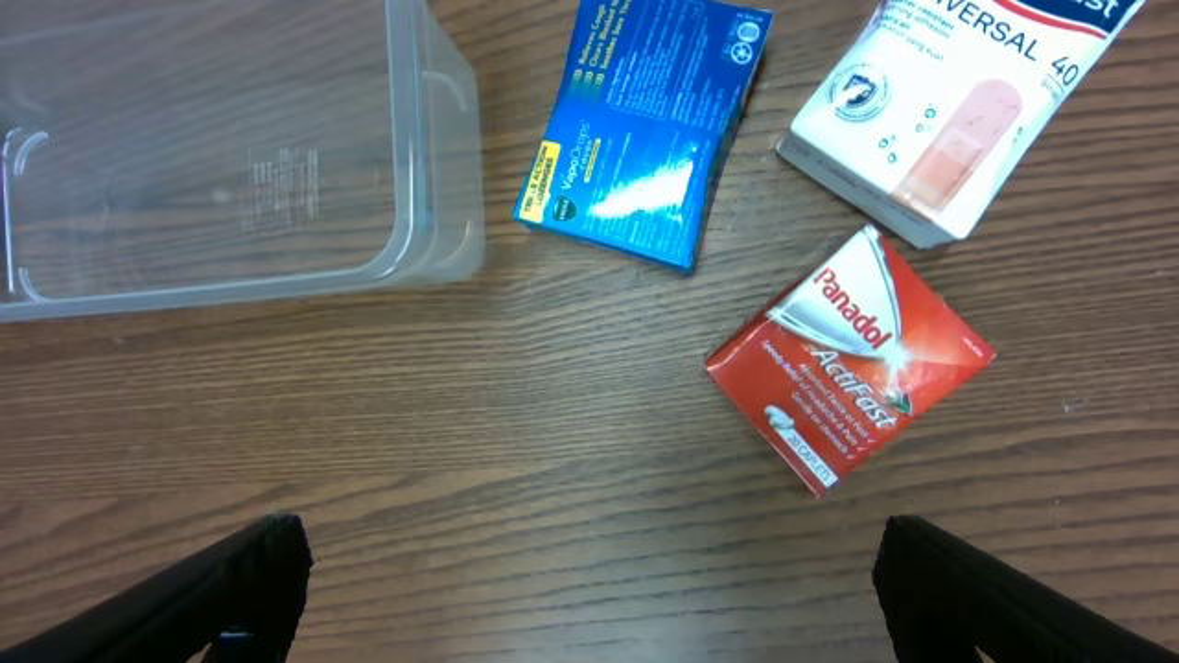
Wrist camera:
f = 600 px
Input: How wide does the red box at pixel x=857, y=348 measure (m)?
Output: 0.09
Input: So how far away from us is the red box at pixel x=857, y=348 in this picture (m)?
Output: 0.24
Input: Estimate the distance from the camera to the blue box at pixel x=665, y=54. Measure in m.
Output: 0.25
